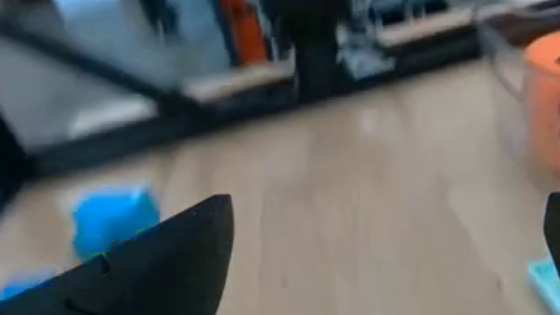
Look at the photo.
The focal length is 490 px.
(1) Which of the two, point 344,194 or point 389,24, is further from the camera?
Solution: point 389,24
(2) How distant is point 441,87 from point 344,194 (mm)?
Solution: about 186 mm
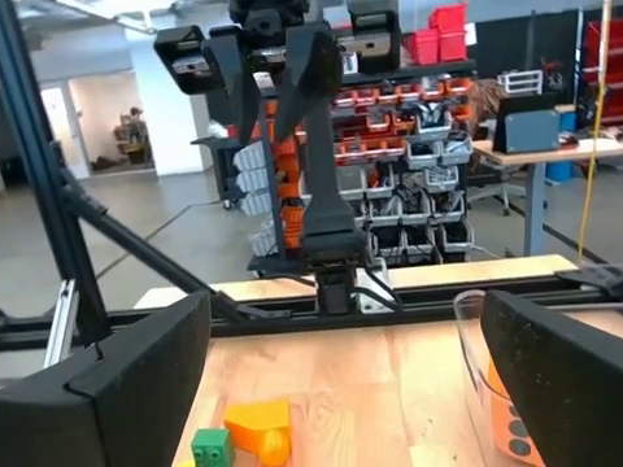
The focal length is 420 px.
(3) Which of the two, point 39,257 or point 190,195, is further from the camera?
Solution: point 190,195
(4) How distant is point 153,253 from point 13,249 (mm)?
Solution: about 3906 mm
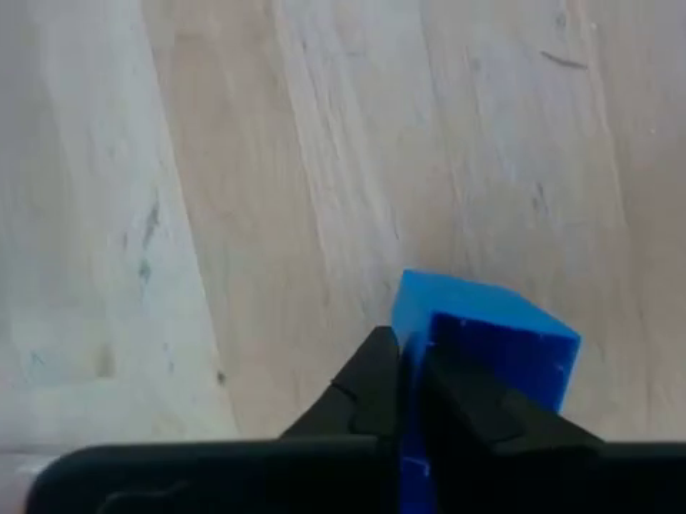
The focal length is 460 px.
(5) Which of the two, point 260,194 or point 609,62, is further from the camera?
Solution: point 260,194
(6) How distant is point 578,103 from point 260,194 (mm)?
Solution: about 102 mm
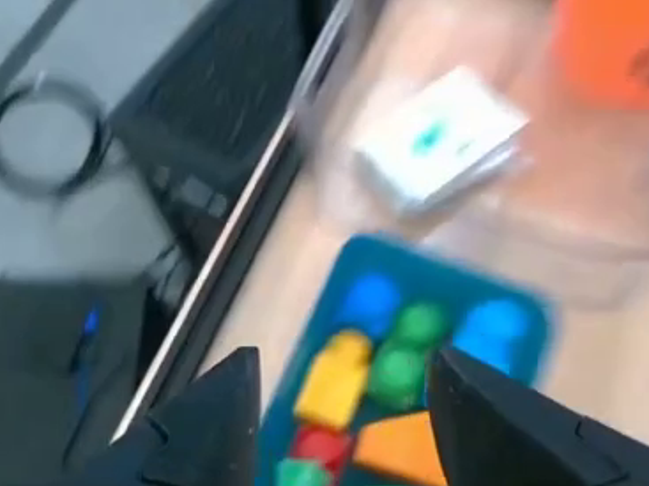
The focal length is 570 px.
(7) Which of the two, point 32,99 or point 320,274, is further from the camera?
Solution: point 32,99
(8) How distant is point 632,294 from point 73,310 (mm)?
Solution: about 670 mm
